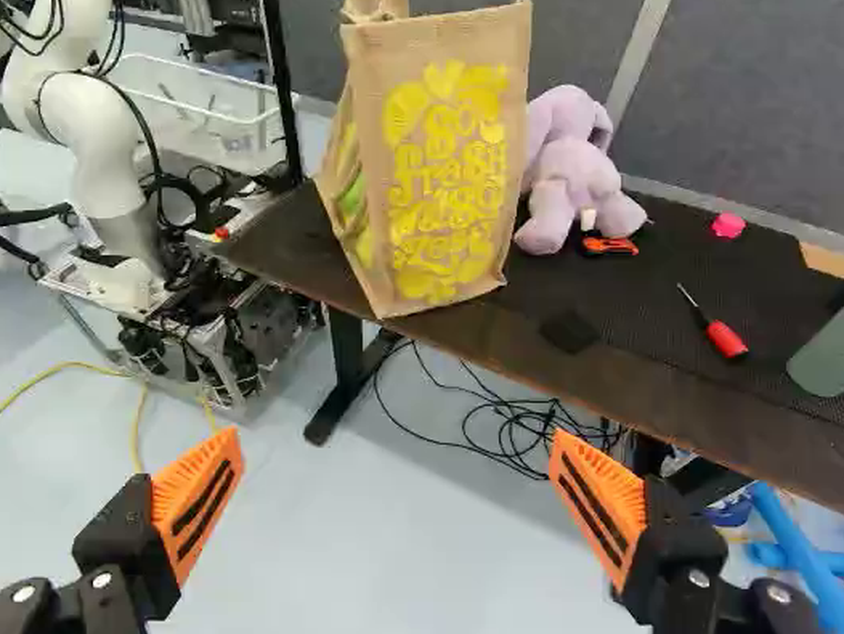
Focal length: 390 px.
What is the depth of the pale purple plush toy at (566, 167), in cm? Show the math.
Actual size ≈ 22.4 cm
Edges: (549, 91), (577, 216)
Size in the image = √((577 - 549)² + (216 - 91)²) = 128 px
Depth = focal length × actual size / size in the image = 390 × 22.4 / 128 = 68.2 cm
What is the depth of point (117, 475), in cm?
104.9
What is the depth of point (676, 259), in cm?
69.2
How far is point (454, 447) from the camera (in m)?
1.141
